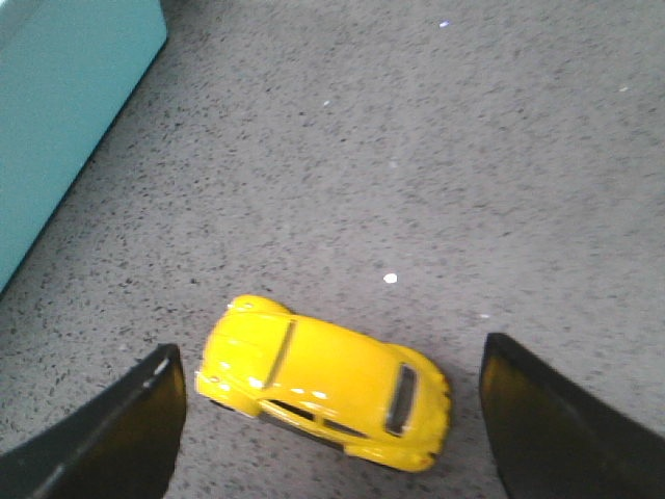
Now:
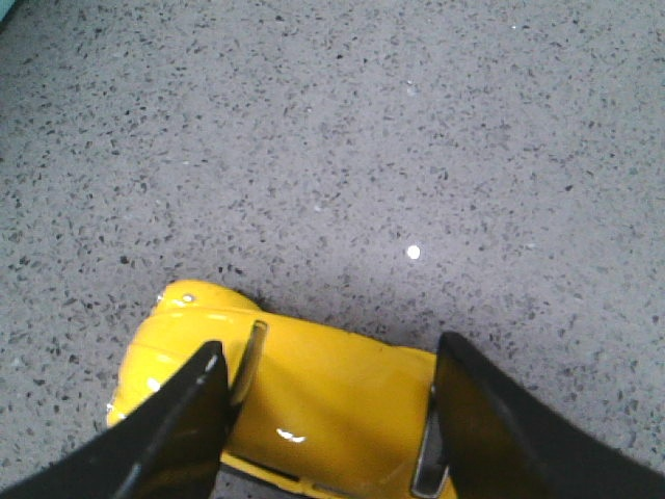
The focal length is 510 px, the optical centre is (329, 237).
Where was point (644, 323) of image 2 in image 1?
[558, 332]
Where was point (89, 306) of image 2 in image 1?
[170, 311]
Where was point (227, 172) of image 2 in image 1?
[262, 221]
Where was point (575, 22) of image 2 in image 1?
[519, 111]
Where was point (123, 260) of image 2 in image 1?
[192, 281]
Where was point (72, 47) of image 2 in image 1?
[160, 136]
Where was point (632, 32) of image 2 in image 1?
[564, 118]
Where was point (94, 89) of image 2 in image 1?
[174, 166]
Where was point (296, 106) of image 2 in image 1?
[311, 176]
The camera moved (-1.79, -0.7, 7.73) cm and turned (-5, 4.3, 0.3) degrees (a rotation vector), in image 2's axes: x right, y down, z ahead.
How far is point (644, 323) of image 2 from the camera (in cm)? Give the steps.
Match in image 1: (558, 332)
Lens distortion: small
With the camera's turn undone = (558, 332) rotated by (5, -4.3, -0.3) degrees = (511, 283)
Disparity in x = 511 - 644 = -133 px
Pixels from centre = 511 - 329 = 182 px
Depth = (focal length * move right - pixels from centre * move ahead) / disparity = (510 * (-1.79) - 182 * 7.73) / (-133) = (-912.9 - 1406.86) / (-133) = -2319.76 / (-133) = 17.4 cm
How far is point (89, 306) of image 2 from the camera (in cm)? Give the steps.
Match in image 1: (170, 311)
Lens distortion: small
With the camera's turn undone = (170, 311) rotated by (5, -4.3, -0.3) degrees = (129, 268)
Disparity in x = 129 - 89 = 40 px
Pixels from centre = 129 - 329 = -200 px
Depth = (focal length * move right - pixels from centre * move ahead) / disparity = (510 * (-1.79) - (-200) * 7.73) / 40 = (-912.9 - (-1546)) / 40 = 633.1 / 40 = 15.8 cm
